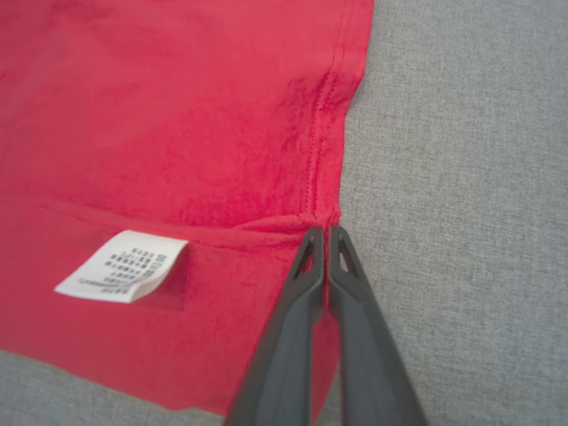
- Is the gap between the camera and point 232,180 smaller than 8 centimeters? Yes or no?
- no
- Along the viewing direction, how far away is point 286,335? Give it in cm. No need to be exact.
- 6 centimeters
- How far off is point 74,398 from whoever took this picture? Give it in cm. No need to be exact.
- 14 centimeters
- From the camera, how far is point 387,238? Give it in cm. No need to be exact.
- 14 centimeters
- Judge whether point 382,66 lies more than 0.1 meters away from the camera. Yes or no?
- yes
